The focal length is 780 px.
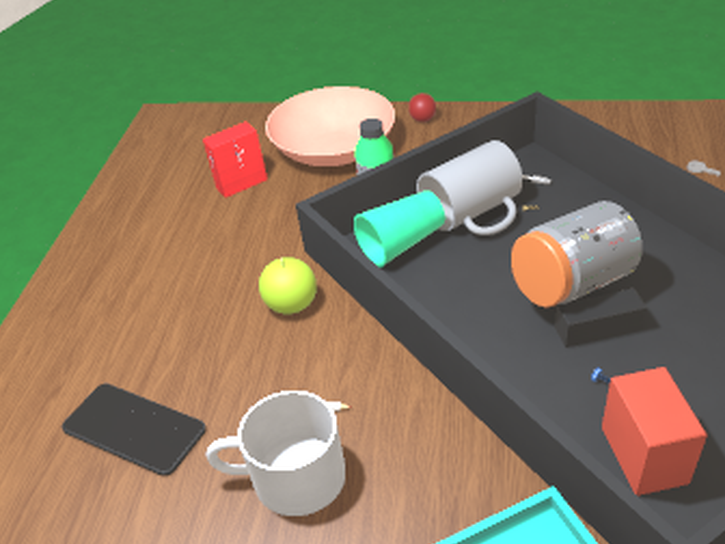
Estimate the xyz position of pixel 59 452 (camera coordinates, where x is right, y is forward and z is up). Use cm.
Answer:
(-31.6, 81.5, -18.8)

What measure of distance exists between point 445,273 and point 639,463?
0.358m

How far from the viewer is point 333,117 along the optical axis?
1.241 metres

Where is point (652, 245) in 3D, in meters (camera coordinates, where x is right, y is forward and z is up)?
(0.360, 0.963, 0.033)

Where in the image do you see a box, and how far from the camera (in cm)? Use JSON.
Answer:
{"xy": [236, 158], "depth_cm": 110.5}

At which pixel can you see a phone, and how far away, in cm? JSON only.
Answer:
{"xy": [134, 428], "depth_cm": 81.8}

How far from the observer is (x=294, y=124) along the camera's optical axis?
122.3 cm

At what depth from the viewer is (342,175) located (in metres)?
1.144

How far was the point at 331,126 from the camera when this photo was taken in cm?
123.7

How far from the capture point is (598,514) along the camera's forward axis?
66.8 cm

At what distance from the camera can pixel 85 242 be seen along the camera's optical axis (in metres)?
1.082

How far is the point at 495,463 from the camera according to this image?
75.0 cm

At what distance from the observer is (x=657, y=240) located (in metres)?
0.968
